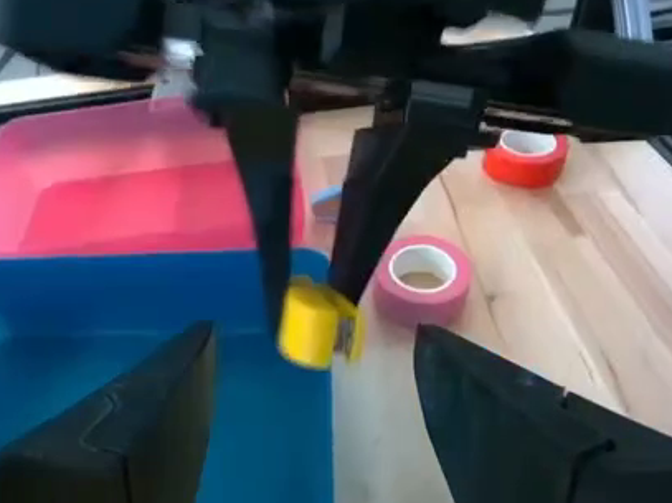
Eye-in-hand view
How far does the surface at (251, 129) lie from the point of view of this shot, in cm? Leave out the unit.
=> 14.5
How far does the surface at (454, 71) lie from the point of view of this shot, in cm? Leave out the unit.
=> 16.1
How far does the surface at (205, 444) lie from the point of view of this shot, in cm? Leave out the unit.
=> 9.4
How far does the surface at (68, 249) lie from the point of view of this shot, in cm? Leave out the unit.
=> 41.7
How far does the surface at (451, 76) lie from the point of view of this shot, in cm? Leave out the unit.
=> 16.2
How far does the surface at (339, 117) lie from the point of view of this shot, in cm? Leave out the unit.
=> 55.3
